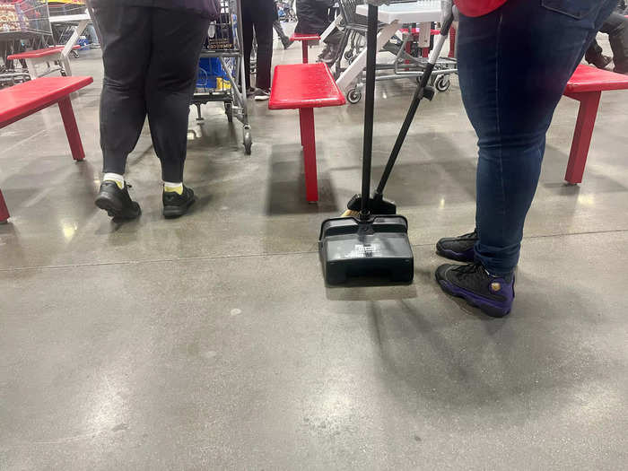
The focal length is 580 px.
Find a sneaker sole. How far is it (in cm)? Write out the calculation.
Pixel: (475, 300)
Edge pixels: (436, 280), (507, 315)
Size in pixels = sqrt((507 - 436)**2 + (315 - 280)**2) = 79 px
Real size ~ 24.8 cm
Depth = focal length * real size / size in pixels = 580 * 24.8 / 79 = 182.1 cm
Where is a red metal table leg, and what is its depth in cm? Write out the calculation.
Pixel: (309, 152)
Edge pixels: (306, 108), (312, 201)
Size in pixels = sqrt((312 - 306)**2 + (201 - 108)**2) = 93 px
Real size ~ 38.5 cm
Depth = focal length * real size / size in pixels = 580 * 38.5 / 93 = 240.1 cm
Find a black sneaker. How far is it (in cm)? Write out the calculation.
Pixel: (478, 287)
Edge pixels: (436, 270), (512, 300)
Size in pixels = sqrt((512 - 436)**2 + (300 - 270)**2) = 82 px
Real size ~ 25.9 cm
Depth = focal length * real size / size in pixels = 580 * 25.9 / 82 = 183.2 cm
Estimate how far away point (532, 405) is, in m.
1.545
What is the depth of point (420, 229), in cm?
231.2
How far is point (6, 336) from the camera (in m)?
1.817
